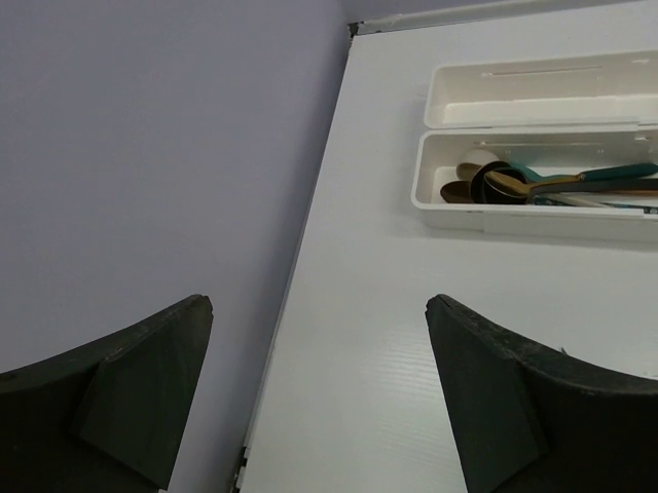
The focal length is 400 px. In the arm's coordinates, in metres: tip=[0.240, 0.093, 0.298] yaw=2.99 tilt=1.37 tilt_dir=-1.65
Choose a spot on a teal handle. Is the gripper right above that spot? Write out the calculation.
Teal handle: at (641, 169)
Where the gripper would land: (419, 394)
Gap right in the image: about 0.240 m
Gap up in the image: about 0.197 m
Image right, in the arm's axes = (cos(yaw), sin(yaw)) = (cos(2.99), sin(2.99)) = (-0.989, 0.151)
Image up, in the arm's axes = (-sin(yaw), cos(yaw)) = (-0.151, -0.989)
Move = gap right * image right + gap up * image up = 0.240 * (-0.989, 0.151) + 0.197 * (-0.151, -0.989) = (-0.267, -0.159) m
New position = tip + move = (0.240, 0.093) + (-0.267, -0.159) = (-0.027, -0.066) m
Length of the move = sqrt((-0.267)^2 + (-0.159)^2) = 0.311 m
Lined up (within 0.02 m)? 0.311 >= 0.02, so no
